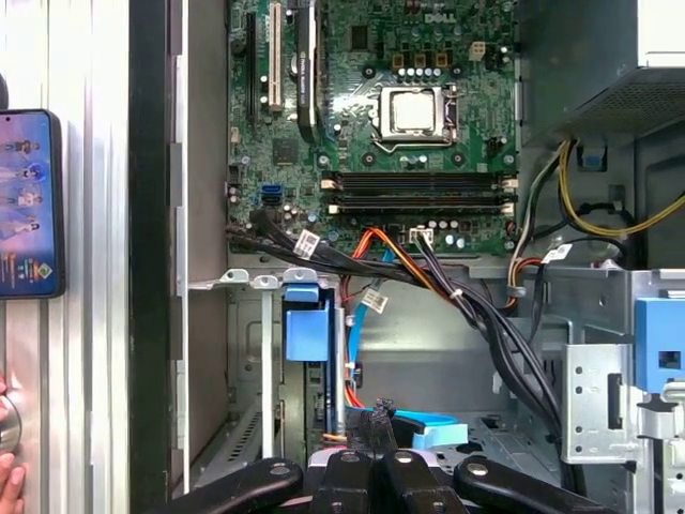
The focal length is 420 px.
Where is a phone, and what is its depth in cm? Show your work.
Pixel: (32, 218)
Edge pixels: (32, 109), (32, 298)
Apparent size = 298 - 109 = 189 px
Actual size ≈ 16.6 cm
Distance from the camera = focal length * actual size / apparent size = 420 * 16.6 / 189 = 36.9 cm
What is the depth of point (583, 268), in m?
0.249
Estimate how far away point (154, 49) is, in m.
0.203
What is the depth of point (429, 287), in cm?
30.7
